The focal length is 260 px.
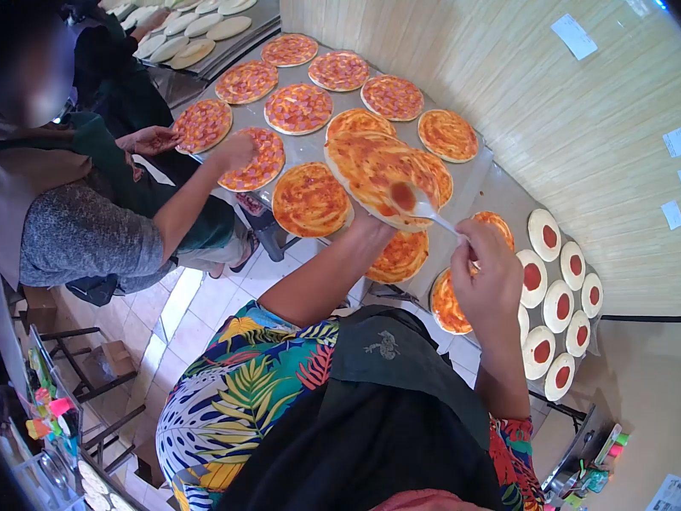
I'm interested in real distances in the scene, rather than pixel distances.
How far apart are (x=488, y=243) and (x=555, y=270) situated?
2.810 ft

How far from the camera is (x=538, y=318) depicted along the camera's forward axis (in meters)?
0.704

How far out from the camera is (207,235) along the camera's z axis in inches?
27.83

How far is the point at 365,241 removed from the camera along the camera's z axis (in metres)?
0.340

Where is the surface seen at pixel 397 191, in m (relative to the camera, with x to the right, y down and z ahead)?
(0.065, -0.074, 0.294)

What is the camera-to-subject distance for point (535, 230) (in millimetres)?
751

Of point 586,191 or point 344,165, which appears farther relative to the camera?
point 586,191

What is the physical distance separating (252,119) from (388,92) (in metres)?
0.428

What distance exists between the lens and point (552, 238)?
2.471 feet

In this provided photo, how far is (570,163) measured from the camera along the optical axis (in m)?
0.553

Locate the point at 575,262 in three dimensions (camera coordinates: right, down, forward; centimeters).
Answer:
(95.6, 1.3, 74.8)

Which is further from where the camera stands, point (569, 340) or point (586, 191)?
point (569, 340)

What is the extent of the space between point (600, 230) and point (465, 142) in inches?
27.15

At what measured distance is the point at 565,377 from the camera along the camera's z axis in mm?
685

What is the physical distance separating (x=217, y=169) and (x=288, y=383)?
17.49 inches

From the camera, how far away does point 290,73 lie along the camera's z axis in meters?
0.736

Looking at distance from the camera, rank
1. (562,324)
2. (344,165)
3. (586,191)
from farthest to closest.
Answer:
(562,324) > (586,191) > (344,165)

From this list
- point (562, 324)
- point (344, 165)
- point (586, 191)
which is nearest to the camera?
point (344, 165)

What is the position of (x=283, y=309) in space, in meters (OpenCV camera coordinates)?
(-0.077, 0.072, 0.342)

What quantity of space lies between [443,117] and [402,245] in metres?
0.461

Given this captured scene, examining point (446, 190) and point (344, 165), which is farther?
point (446, 190)

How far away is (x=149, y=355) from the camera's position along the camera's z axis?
1206 mm

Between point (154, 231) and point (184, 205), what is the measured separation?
0.241 ft
